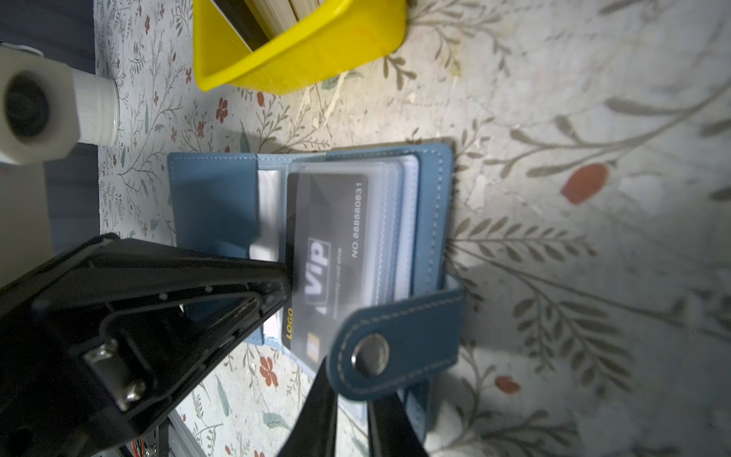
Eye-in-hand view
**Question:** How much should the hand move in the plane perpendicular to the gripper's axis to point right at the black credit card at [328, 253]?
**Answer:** Left 1.1 cm / up 3.4 cm

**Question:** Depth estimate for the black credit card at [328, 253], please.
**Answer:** 9.9 cm

